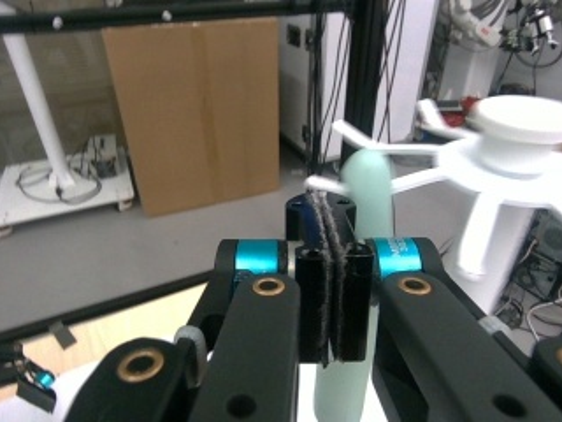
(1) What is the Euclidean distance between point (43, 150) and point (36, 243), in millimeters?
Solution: 805 mm
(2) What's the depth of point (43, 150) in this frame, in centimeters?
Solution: 229.3 cm
